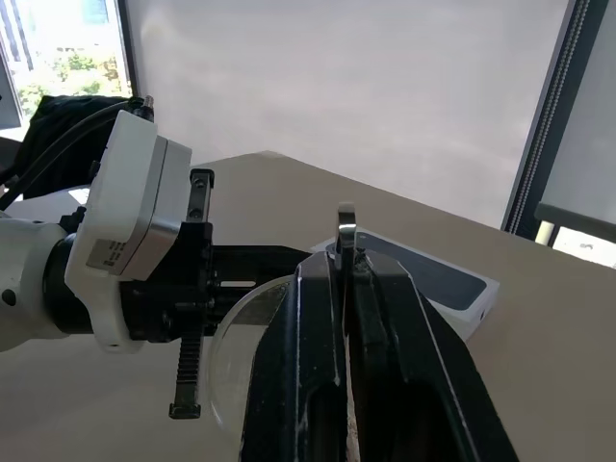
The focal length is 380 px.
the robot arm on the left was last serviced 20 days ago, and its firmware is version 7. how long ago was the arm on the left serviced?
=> 20 days ago
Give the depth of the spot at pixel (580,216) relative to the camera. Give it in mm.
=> 673
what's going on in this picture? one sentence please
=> black gripper jaws hold a thin silver piece in front of a table by some covered windows, with a white and black robot arm reaching in from the left next to a clear round container.
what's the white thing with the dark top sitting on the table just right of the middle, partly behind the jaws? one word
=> box
